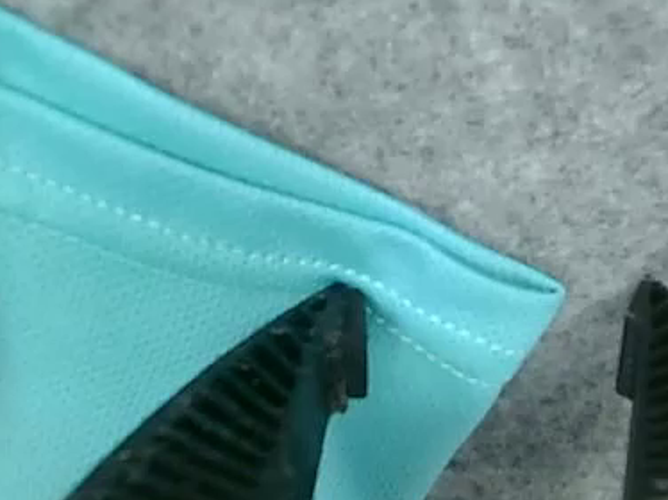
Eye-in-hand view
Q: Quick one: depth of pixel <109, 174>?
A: 11.5 cm
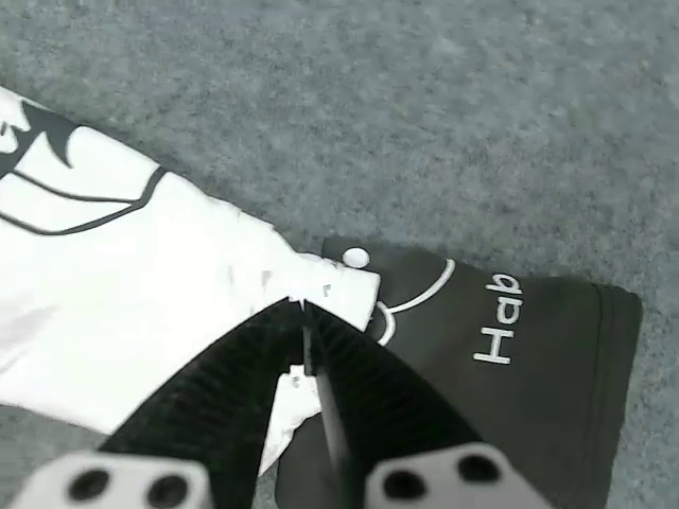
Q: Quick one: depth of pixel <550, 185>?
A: 25.9 cm
